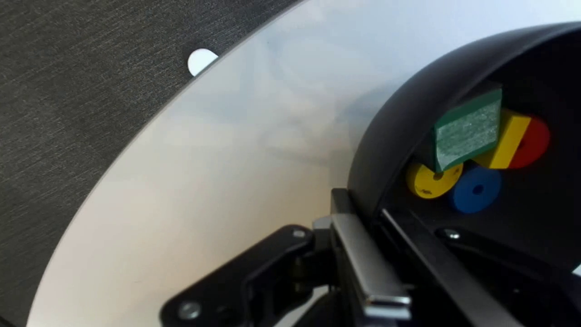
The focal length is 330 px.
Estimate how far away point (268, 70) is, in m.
0.188
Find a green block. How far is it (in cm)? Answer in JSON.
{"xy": [470, 129], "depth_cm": 15.4}
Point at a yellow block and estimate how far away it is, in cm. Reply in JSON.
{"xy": [504, 141], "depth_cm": 16.7}
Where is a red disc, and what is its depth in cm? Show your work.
Location: (534, 143)
Endpoints: (523, 167), (544, 123)
Span in the image = √((544 - 523)² + (167 - 123)²) = 49 px
Actual span ≈ 2.6 cm
Distance = focal length · actual span / span in the image = 330 · 2.6 / 49 = 17.5 cm
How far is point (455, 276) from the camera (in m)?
0.086
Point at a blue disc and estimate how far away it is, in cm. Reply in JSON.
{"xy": [475, 196], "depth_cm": 19.8}
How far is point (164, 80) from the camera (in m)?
0.847
